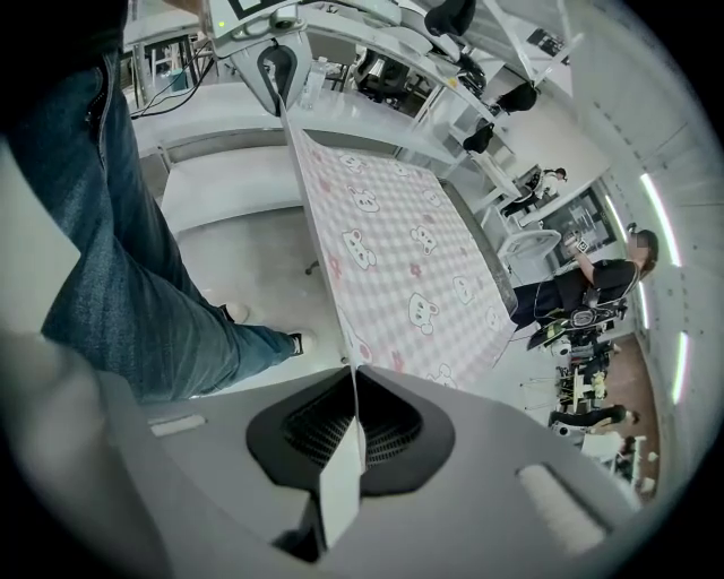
Question: I want to know how far the spot at pixel (433, 138) is from the camera.
Answer: 41.0 inches

Question: I'm checking: the spot at pixel (503, 383) further than 90 inches from the camera? Yes or no?
Answer: no

Question: Which sits closer to the camera, the spot at pixel (312, 329) or the spot at pixel (479, 178), in this frame?
Answer: the spot at pixel (312, 329)

Question: What depth would a depth sensor at the camera report for the spot at pixel (266, 380)?
Answer: 28.3 inches

Question: For this photo, is the spot at pixel (218, 204) or the spot at pixel (493, 172) closer to the camera?
Answer: the spot at pixel (218, 204)

Question: how far between the spot at pixel (433, 138) and the spot at pixel (218, 204)
Answer: 61.4 inches

Question: Length of the straight line joining the spot at pixel (493, 172) and the spot at pixel (312, 329)?
Answer: 66.2 inches

